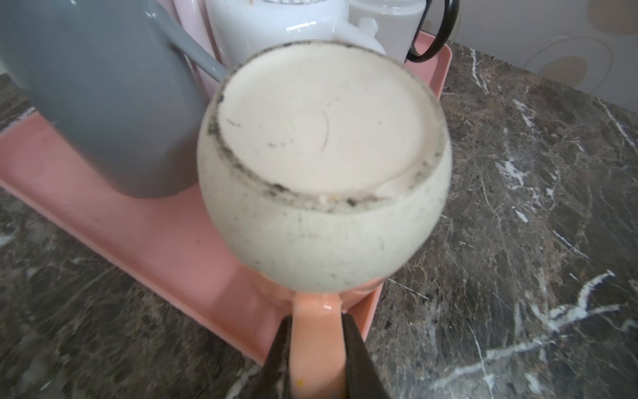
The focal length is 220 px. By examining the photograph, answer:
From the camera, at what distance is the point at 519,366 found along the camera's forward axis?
5.16 inches

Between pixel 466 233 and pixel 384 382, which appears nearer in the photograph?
pixel 384 382

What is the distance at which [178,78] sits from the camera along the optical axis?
119 mm

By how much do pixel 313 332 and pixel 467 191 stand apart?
185mm

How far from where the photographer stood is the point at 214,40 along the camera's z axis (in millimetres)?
161

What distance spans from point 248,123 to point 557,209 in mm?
264

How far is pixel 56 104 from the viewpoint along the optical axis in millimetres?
99

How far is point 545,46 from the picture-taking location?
343 millimetres

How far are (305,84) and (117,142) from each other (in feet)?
0.365

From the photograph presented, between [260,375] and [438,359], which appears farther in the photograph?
[438,359]

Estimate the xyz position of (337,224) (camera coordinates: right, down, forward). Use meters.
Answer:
(0.005, 0.005, 0.052)

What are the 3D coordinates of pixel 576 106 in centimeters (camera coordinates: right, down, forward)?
(32.5, -10.9, 27.9)

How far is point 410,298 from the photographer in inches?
5.64

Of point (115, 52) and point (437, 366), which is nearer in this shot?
point (115, 52)

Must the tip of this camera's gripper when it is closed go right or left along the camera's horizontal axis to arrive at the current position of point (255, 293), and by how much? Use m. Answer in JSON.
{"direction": "left", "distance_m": 0.035}

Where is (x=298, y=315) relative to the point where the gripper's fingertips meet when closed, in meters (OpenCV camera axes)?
(-0.005, -0.016, -0.021)

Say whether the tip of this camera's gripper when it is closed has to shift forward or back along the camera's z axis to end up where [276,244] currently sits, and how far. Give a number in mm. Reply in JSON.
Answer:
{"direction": "back", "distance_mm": 37}

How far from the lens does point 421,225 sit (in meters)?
0.061

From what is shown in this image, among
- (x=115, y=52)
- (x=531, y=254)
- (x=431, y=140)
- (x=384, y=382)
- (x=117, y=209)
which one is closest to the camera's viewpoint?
(x=431, y=140)

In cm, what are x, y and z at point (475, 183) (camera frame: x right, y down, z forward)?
(14.1, -1.3, 19.8)

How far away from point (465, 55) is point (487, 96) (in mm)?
87

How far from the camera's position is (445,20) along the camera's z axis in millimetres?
202

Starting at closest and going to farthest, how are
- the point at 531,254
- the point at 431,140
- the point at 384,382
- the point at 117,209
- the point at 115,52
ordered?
the point at 431,140
the point at 115,52
the point at 384,382
the point at 117,209
the point at 531,254

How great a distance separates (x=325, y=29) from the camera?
13.1 cm

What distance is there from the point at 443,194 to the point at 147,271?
155 millimetres

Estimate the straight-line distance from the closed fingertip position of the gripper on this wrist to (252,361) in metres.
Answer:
0.050

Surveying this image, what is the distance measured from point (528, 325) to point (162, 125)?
0.250 m
